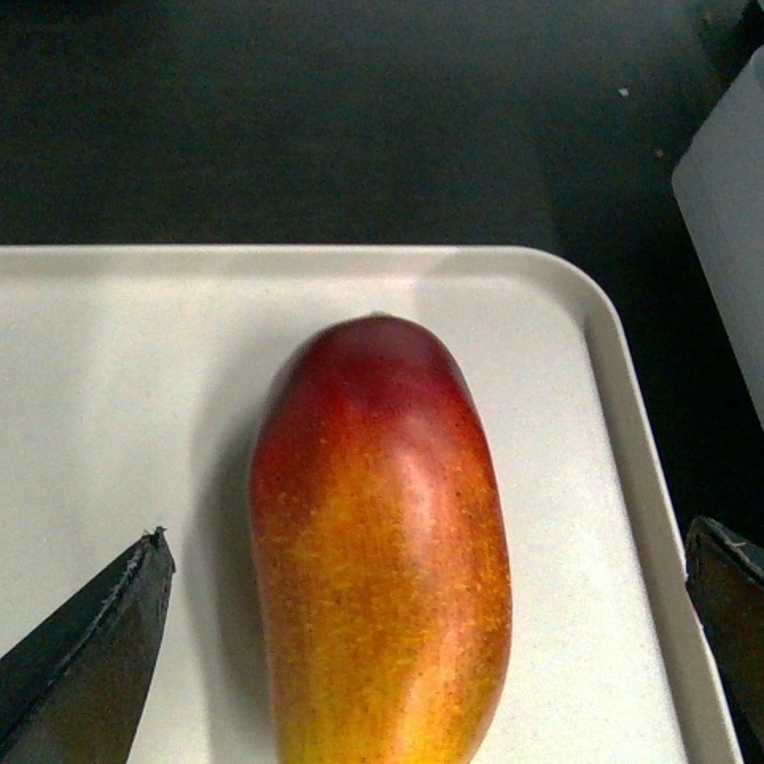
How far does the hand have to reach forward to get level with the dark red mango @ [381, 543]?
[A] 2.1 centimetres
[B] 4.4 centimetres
A
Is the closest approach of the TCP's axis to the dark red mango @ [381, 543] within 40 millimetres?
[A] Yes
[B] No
A
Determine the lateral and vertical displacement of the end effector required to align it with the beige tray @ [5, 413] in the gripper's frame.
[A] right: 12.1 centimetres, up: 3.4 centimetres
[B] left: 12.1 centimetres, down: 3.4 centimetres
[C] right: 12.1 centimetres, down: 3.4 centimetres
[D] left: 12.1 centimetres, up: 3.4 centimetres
B
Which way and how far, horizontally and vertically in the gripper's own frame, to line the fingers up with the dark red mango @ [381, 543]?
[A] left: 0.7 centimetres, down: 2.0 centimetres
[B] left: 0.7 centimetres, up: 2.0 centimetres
A
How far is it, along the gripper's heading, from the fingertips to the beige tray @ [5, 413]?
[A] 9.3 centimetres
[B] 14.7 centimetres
A
